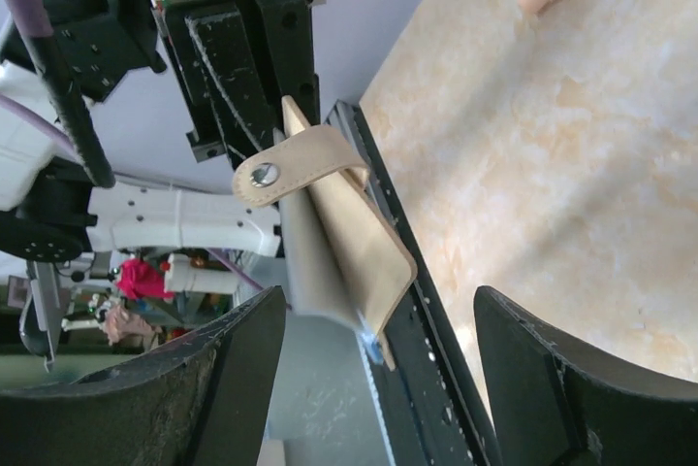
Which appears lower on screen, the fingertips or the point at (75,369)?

The point at (75,369).

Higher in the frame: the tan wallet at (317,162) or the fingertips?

The tan wallet at (317,162).

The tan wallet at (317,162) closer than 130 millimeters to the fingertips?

Yep.

